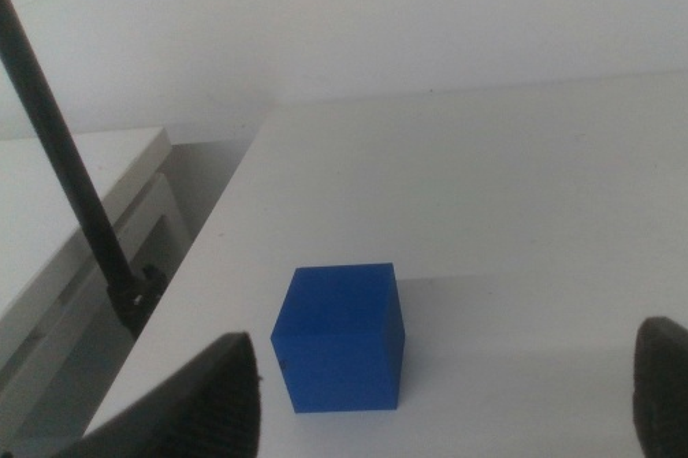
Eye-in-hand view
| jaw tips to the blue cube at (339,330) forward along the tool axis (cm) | 11.8 |
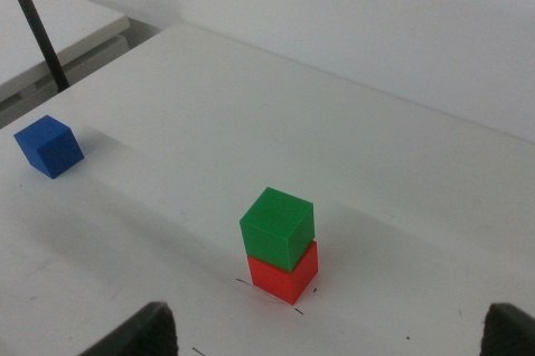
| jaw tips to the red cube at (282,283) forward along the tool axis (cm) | 33.7 |
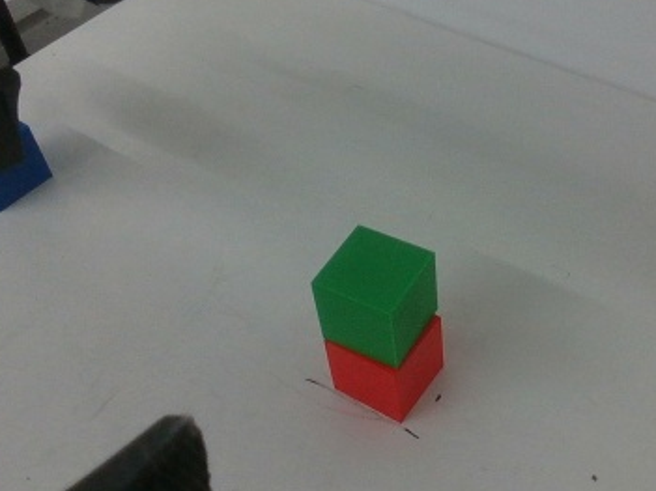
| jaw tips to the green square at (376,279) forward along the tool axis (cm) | 32.1 |
